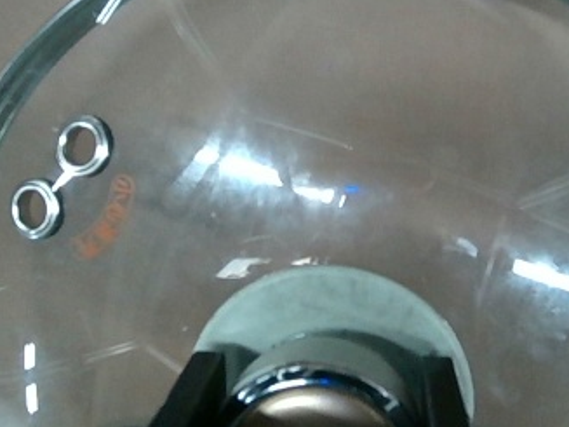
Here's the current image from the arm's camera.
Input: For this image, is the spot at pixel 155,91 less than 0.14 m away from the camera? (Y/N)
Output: N
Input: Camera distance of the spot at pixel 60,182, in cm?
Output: 24.1
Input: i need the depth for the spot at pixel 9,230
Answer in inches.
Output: 9.7
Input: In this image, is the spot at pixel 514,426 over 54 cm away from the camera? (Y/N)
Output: N
